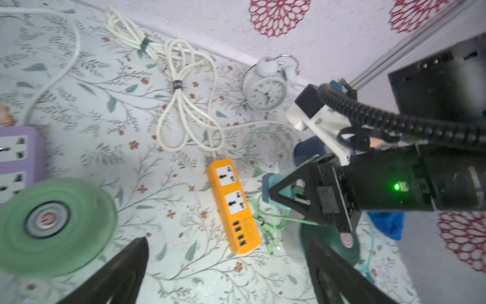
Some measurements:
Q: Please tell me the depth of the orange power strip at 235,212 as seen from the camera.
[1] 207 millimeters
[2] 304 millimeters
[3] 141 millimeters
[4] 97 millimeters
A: [2]
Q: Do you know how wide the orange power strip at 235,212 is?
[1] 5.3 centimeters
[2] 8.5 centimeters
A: [1]
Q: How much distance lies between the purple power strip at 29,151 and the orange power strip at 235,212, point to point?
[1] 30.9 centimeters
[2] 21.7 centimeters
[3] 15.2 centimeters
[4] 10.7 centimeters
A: [1]
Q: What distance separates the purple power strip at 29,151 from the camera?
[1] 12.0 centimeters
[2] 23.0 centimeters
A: [2]
